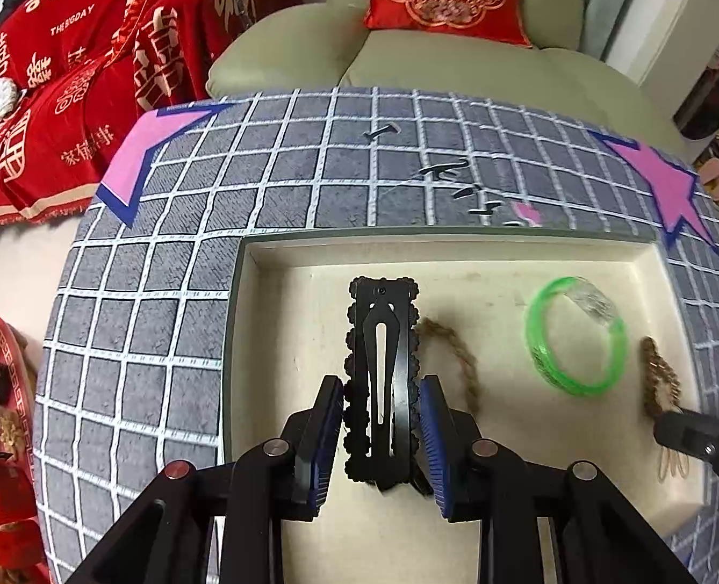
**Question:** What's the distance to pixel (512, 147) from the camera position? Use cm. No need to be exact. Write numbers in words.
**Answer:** twenty-five centimetres

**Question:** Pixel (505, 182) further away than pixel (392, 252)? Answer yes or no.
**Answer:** yes

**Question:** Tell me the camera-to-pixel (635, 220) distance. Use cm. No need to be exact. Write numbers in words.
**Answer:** twenty-two centimetres

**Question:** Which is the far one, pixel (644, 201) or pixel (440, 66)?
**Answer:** pixel (440, 66)

